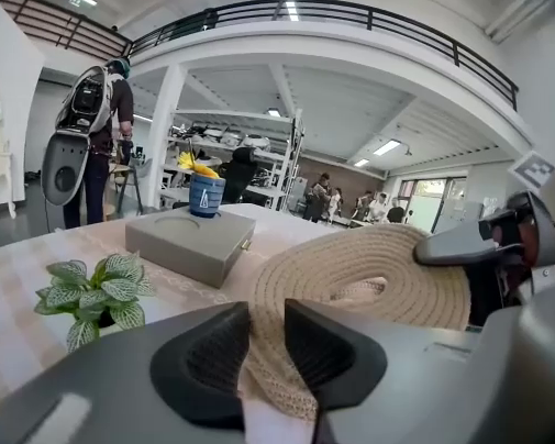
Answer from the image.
Between the point at 415,148 and the point at 383,273, which is further from where the shot was taken? Answer: The point at 415,148.
Depth to the point at 217,219, please. Answer: 1.2 ft.
Estimate the distance from the camera to the point at 385,215. Answer: 13.4 ft.
Measure the point at 217,219 to the point at 176,191, straight line. Answer: 8.4 ft.
What's the depth to the point at 245,222? Answer: 1.3 ft.
The point at 159,199 — depth? Answer: 7.8 ft.
How far does the point at 176,191 lie from the point of view of this shot? Answer: 7.8 ft.
I want to know how far the point at 383,273 is from the point at 415,148. Answer: 15.7 ft.
